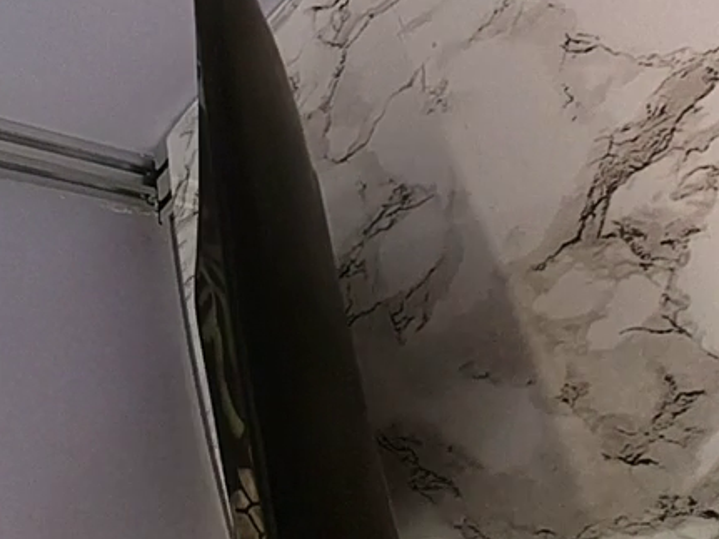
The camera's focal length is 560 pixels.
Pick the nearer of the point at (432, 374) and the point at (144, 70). the point at (432, 374)
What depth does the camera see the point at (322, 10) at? 27.7 cm
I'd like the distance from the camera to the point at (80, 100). 35.2 cm
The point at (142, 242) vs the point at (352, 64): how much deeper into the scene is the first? 17.2 cm
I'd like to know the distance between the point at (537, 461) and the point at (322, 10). 23.9 cm
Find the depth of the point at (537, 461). 16.8 cm
